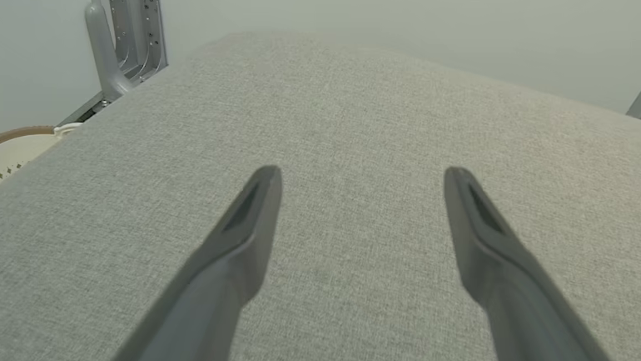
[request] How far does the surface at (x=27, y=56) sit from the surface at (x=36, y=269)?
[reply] Roughly 53.1 cm
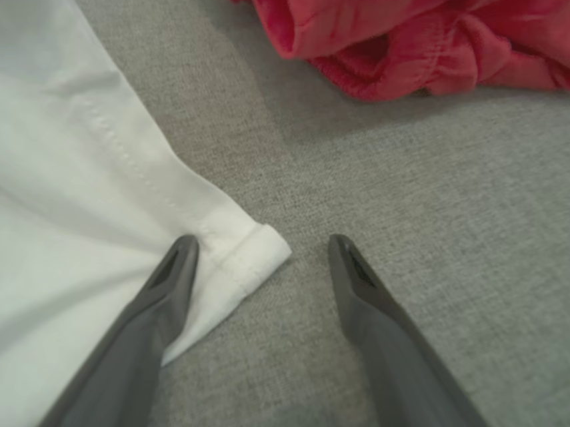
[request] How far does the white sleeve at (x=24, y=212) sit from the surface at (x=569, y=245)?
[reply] Roughly 15.9 cm
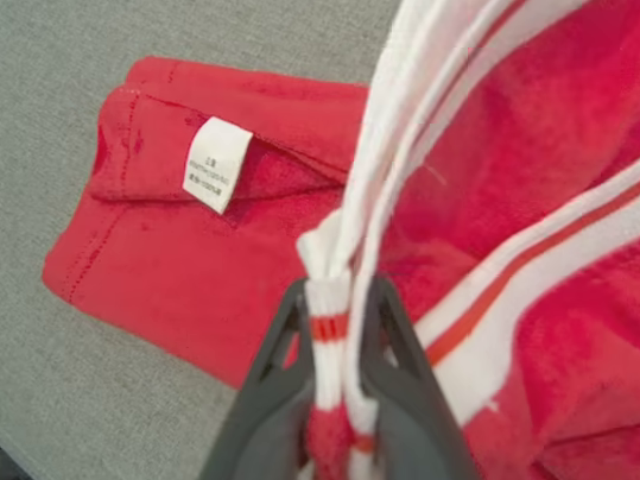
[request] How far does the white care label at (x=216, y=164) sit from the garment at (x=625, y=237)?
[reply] Roughly 13.4 cm
